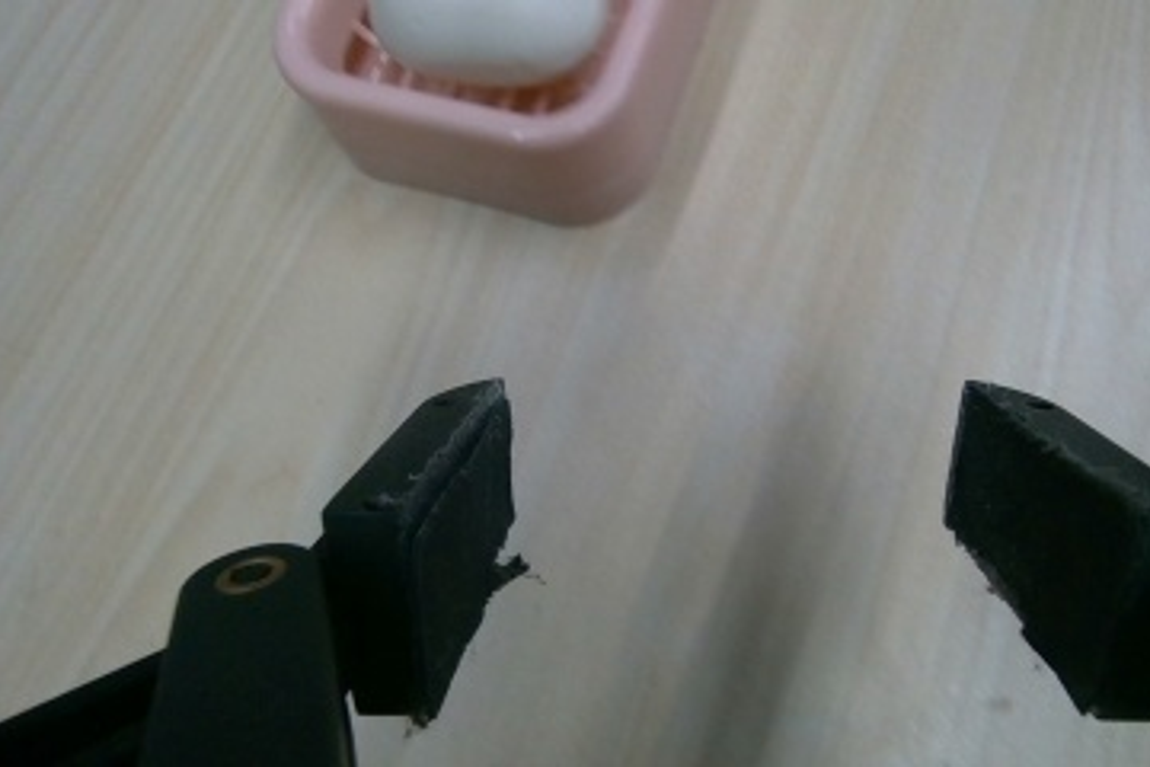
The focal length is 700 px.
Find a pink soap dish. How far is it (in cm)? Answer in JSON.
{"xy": [544, 151], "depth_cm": 14.2}
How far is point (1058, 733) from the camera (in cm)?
13.7
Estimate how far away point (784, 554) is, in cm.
14.9
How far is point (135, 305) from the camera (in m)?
0.175
